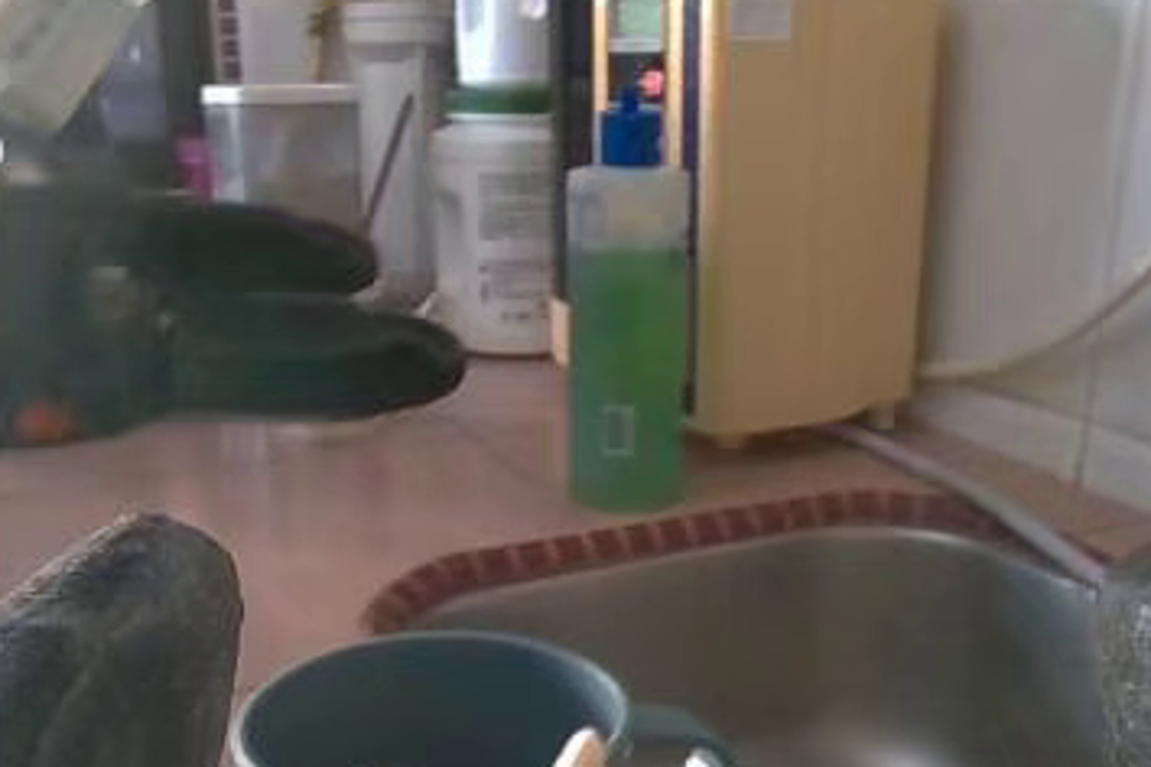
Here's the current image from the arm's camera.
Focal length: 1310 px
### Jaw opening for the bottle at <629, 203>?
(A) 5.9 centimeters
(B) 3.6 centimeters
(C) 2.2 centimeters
(A) 5.9 centimeters

